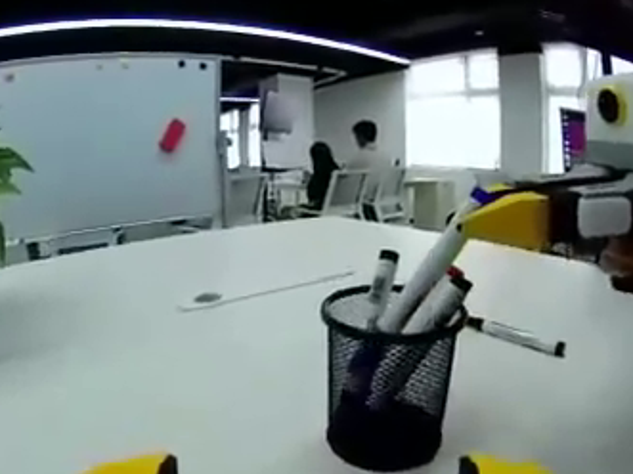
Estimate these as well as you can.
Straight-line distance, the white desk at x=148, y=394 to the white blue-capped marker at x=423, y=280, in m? 0.262 meters
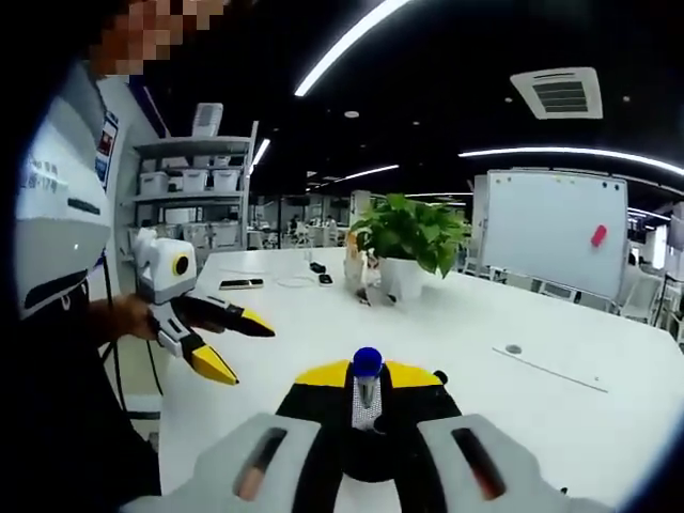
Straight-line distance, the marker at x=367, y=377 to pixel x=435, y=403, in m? 0.047 meters
